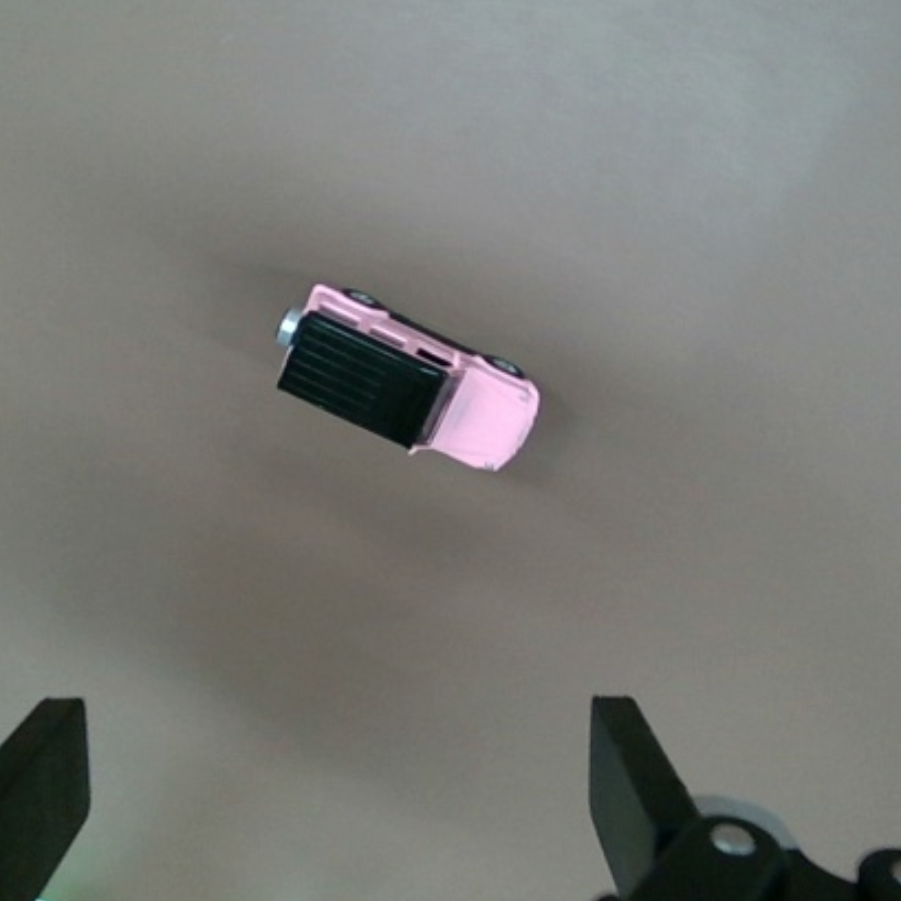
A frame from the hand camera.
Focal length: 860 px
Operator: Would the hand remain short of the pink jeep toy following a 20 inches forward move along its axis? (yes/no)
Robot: No
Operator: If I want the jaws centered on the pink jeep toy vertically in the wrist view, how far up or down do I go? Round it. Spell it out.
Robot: Two inches up
